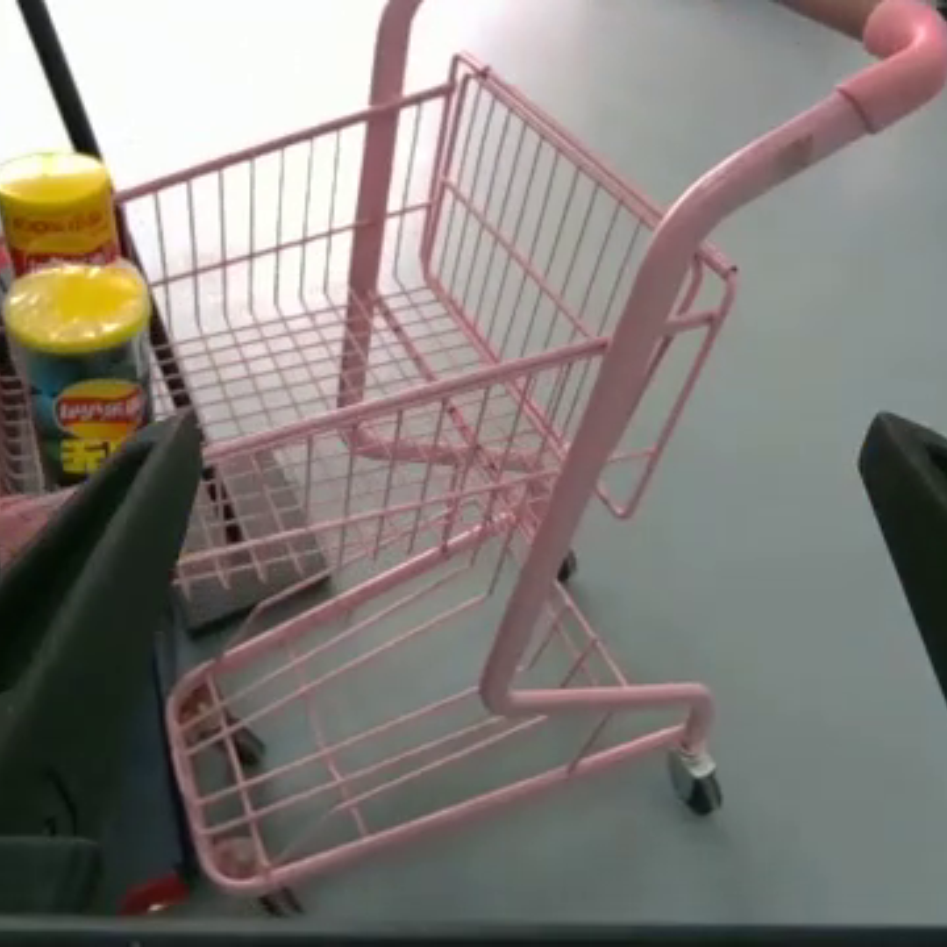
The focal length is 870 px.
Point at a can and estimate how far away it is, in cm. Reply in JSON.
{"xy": [51, 188], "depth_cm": 52.5}
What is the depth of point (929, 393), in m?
1.64
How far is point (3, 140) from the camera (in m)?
2.23
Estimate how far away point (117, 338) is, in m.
0.43
